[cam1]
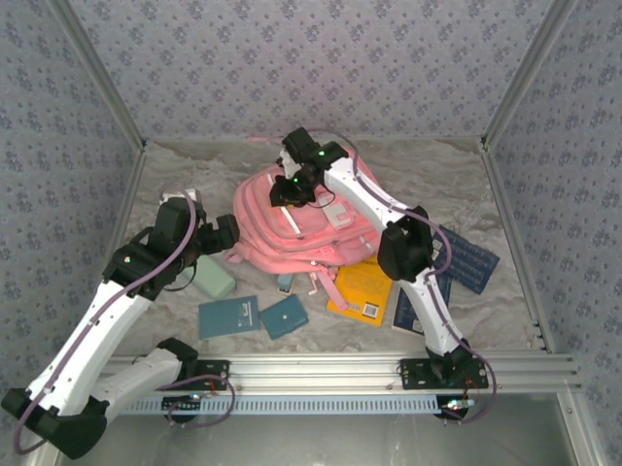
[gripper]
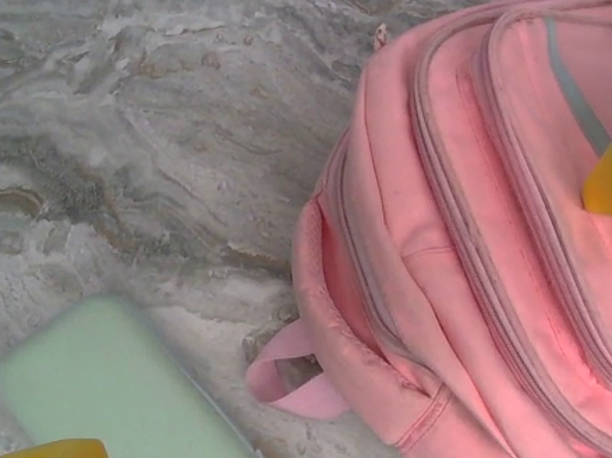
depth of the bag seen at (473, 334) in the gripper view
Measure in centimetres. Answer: Close to 23.8 cm.
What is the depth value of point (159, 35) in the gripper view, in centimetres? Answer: It's roughly 42.3 cm from the lens.
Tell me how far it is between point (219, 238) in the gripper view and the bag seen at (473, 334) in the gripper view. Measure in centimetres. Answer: My estimate is 18.8 cm.
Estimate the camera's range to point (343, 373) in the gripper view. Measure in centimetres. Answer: It's 27.1 cm away.
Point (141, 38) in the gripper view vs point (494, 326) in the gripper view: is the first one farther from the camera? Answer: yes
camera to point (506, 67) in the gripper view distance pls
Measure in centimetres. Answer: The depth is 26.8 cm.
